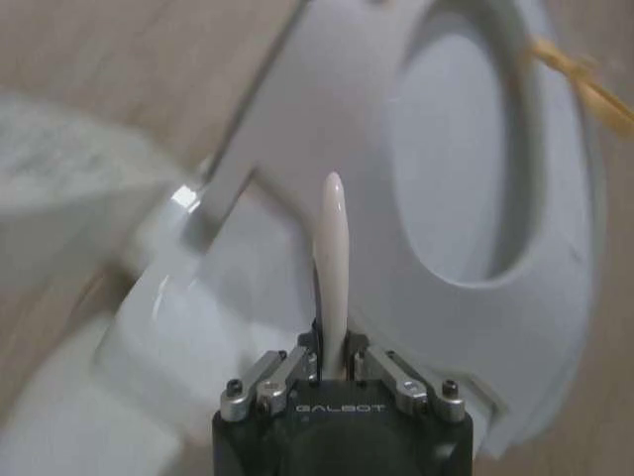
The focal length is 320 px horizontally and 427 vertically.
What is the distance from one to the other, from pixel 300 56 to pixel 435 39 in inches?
9.00

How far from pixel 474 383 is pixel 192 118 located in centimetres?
53.7

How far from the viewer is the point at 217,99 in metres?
0.587

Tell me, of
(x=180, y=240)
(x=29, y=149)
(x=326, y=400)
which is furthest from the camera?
(x=180, y=240)

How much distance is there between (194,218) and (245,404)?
0.701 feet

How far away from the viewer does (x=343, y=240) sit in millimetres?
175

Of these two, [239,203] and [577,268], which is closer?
[239,203]

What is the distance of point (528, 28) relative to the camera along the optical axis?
423 mm

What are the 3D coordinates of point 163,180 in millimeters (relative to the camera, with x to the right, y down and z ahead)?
(-140, -43, 289)

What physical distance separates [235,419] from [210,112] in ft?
1.797

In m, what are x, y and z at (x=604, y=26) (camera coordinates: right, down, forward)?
(0.775, -0.445, 0.866)

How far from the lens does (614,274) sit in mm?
639

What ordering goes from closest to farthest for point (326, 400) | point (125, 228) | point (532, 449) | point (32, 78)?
point (326, 400), point (125, 228), point (32, 78), point (532, 449)

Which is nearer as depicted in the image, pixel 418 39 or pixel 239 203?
pixel 239 203

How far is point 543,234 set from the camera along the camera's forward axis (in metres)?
0.345

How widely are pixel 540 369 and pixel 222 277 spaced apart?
338 millimetres

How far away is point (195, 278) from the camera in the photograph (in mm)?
275

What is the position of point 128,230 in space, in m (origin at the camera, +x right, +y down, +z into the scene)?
(-0.148, -0.008, 0.249)

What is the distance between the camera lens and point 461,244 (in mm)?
376

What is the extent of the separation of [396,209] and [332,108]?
0.087 meters

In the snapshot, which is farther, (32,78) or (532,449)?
(532,449)

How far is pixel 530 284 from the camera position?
13.25 inches

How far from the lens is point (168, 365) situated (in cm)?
21.9
